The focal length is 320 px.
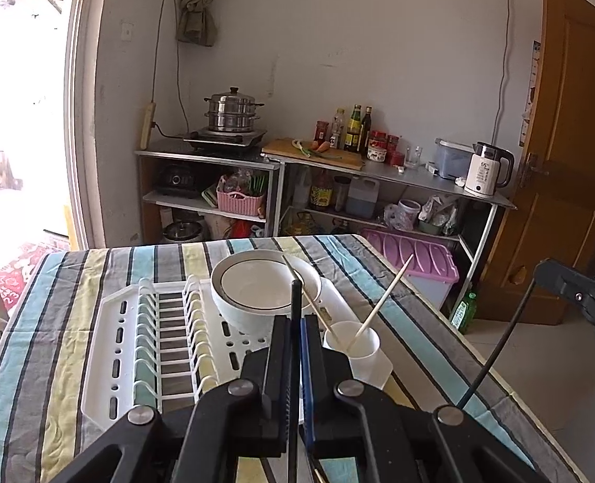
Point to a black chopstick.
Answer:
(294, 461)

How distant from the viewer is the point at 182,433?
6.6 cm

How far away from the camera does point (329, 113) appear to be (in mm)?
1671

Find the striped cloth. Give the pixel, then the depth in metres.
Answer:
[40,377], 0.296 metres

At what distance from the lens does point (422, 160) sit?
1.65m

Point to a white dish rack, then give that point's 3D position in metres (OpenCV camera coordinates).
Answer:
[118,346], at (-0.245, 0.144, 0.377)

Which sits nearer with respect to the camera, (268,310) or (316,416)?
(316,416)

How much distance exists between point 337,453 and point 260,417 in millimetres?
22

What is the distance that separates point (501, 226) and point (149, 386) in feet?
5.38

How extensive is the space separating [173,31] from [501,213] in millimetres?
1954

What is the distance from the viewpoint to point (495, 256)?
1.47 metres

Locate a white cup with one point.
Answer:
(360, 346)

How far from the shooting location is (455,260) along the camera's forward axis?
1.64m

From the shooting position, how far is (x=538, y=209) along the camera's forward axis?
131.4 centimetres

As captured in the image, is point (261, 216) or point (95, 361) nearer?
point (95, 361)

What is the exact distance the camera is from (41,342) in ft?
1.13

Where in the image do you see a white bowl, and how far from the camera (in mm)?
(265, 294), 459 mm

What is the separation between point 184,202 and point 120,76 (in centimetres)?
71.4

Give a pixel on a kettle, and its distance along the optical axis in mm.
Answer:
(484,173), 1234 mm

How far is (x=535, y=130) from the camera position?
1.16 meters

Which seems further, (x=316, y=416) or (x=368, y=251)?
(x=368, y=251)

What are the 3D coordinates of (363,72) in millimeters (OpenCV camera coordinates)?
(356, -918, 1550)

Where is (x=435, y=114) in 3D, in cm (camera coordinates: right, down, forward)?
(75.9, -70.1, 155.9)
